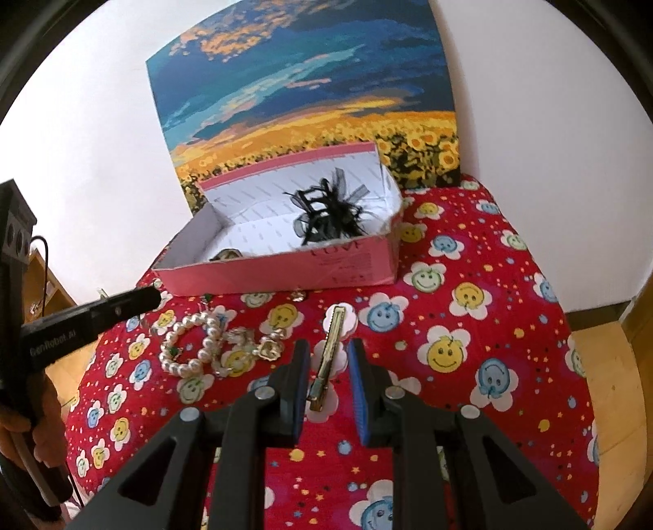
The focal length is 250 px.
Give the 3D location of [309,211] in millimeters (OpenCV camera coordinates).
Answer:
(-17, -72, 247)

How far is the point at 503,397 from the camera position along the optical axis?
12.1 centimetres

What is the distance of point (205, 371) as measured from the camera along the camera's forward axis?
196 millimetres

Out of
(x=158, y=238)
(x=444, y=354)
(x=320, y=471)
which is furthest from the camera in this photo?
(x=158, y=238)

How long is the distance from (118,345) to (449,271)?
1.373 feet

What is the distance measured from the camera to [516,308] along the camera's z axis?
0.163 meters

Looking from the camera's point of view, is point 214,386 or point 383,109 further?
point 383,109

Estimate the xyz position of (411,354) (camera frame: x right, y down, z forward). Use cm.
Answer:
(6.1, 5.2, 16.7)

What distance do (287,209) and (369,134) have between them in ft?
0.552

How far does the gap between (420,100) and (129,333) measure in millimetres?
518

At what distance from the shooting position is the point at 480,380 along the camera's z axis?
13.6 centimetres

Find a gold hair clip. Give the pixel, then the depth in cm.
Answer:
(328, 350), 12.7 cm

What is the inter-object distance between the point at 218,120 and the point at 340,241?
333 mm

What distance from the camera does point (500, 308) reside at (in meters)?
0.169

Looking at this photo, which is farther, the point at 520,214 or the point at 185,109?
the point at 520,214

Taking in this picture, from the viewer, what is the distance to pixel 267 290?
9.69 inches

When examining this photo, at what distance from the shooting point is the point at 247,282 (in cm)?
24.1

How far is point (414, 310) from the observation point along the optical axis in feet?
0.638
